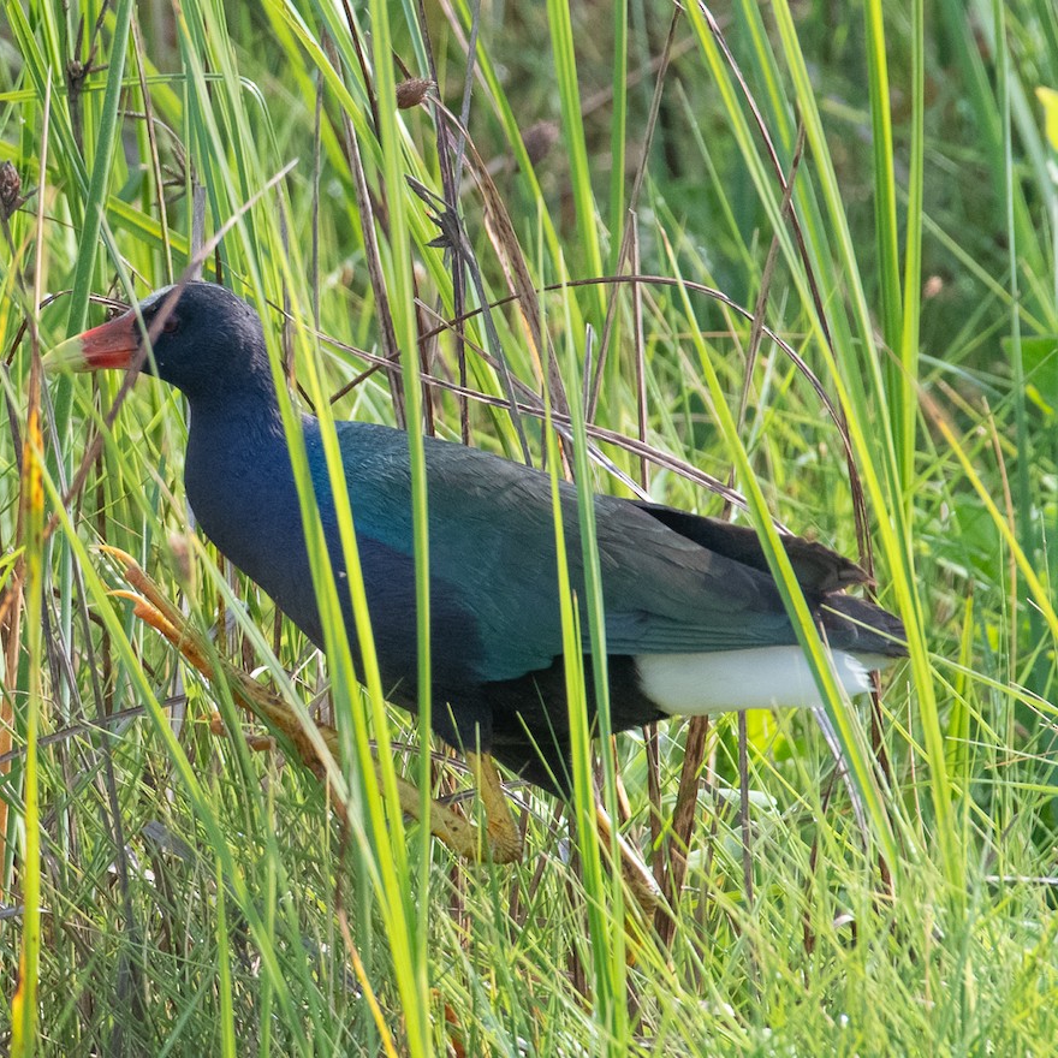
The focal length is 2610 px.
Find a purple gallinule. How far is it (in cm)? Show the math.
Location: (486, 559)
Edge pixels: (47, 362), (861, 691)
Size in pixels = sqrt((861 - 47)^2 + (691 - 362)^2) = 878 px
Real size ≈ 30.0 cm
Distance = focal length * real size / size in pixels = 2610 * 30.0 / 878 = 89.2 cm
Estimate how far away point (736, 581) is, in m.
0.90
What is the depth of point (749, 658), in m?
0.89
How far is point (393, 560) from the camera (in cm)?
88.7
